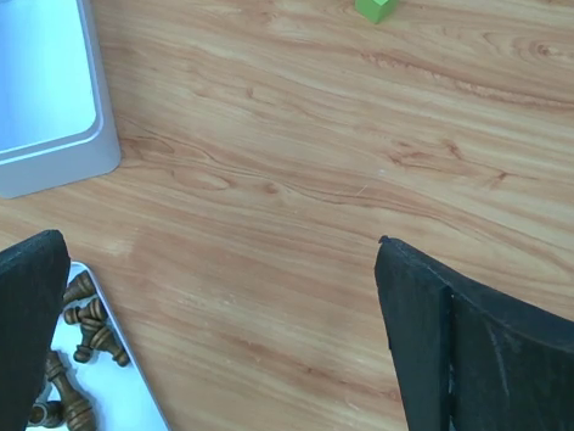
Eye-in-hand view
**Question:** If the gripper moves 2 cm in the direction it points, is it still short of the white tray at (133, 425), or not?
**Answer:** no

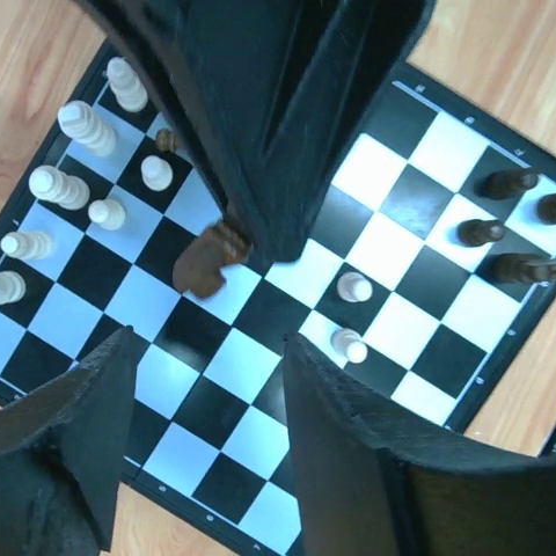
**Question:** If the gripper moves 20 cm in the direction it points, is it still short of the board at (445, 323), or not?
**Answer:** no

